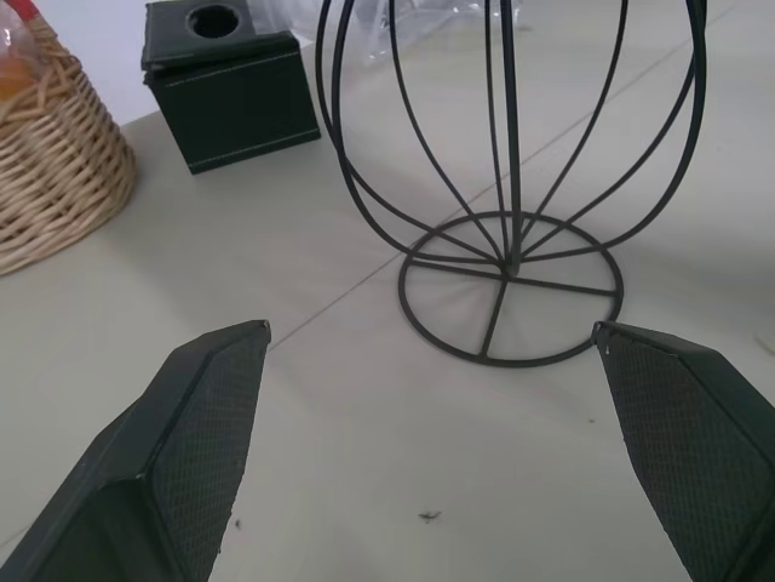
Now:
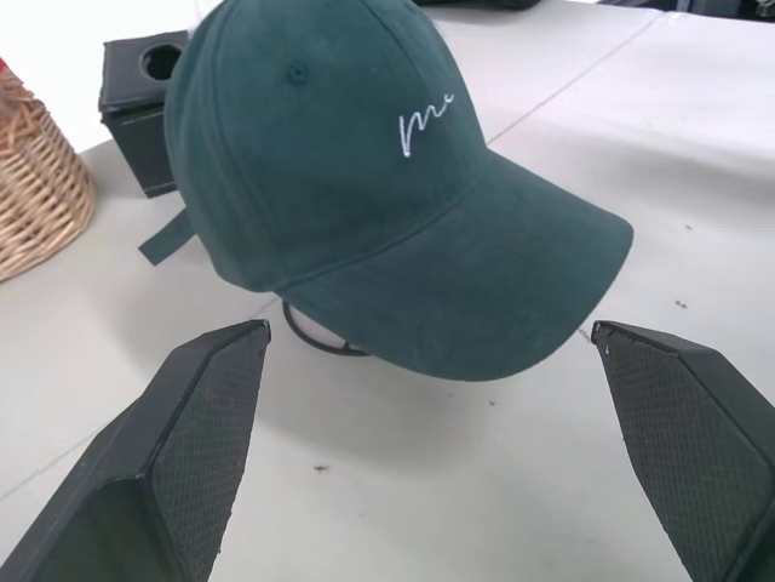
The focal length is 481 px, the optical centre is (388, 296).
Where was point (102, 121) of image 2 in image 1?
[145, 82]
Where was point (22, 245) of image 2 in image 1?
[51, 223]
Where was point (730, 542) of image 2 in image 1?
on the gripper
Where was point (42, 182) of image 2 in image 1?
[76, 150]
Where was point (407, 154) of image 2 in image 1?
moved
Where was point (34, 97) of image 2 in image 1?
[69, 53]
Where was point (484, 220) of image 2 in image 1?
moved
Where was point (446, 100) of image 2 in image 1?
moved
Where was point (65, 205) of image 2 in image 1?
[101, 179]
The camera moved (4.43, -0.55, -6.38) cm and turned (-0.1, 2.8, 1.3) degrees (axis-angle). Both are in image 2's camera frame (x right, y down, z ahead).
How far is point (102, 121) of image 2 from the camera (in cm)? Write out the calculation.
Match in image 1: (145, 82)
Lens distortion: small
Corrected for the turn = (145, 82) rotated by (0.1, -2.8, -1.3) degrees = (110, 81)
Parallax in y = 81 - 121 = -40 px
Pixels from centre = 81 - 296 = -215 px
Depth = (focal length * move down - pixels from centre * move ahead) / parallax = (481 * (-0.55) - (-215) * (-6.38)) / (-40) = (-264.55 - 1371.7) / (-40) = -1636.25 / (-40) = 40.9 cm
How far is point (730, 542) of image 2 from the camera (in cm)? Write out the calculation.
Match in image 1: it moves with the camera, so can't triangulate
Depth by eye ≈ 6.3 cm
